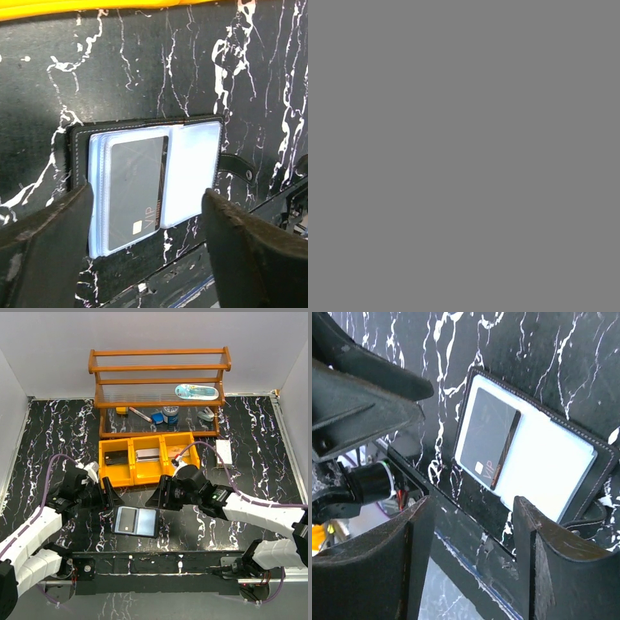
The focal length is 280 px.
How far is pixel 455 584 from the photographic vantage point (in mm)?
390

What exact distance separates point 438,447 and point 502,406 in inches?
5.27

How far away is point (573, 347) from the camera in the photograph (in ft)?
0.626

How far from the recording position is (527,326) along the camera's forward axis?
0.216 metres

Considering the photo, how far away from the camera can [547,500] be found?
22.3 cm

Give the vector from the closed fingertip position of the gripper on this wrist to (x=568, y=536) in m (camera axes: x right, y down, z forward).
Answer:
(0.029, 0.003, -0.064)

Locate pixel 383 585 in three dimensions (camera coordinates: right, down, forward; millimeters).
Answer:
(-21, 31, 74)

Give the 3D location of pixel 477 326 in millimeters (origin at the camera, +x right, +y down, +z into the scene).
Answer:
(11, -129, 257)

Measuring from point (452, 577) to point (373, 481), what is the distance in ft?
0.600

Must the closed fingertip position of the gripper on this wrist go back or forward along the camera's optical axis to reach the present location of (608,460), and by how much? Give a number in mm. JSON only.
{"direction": "forward", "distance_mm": 35}

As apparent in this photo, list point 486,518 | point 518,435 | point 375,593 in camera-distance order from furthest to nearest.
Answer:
1. point 486,518
2. point 518,435
3. point 375,593

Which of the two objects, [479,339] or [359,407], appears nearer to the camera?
[359,407]

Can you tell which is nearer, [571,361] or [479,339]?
[571,361]

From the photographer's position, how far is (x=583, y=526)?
212 millimetres

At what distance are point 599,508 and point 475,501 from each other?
0.146m

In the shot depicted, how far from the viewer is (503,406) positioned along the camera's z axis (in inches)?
9.30

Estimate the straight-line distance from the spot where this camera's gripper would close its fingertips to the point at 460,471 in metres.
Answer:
0.178

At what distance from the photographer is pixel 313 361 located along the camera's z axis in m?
0.180

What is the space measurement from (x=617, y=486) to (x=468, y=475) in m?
0.164

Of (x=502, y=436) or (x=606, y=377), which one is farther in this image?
(x=502, y=436)

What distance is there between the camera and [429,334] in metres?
0.317

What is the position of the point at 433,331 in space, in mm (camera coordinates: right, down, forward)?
(-36, -148, 311)

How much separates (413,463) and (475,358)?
19.3 cm

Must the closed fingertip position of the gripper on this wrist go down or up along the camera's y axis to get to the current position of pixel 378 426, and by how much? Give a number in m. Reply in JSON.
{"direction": "up", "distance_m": 0.048}

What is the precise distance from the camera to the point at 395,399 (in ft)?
0.647

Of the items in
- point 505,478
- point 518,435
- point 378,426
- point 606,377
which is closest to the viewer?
point 606,377

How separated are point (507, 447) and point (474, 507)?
10.3 centimetres
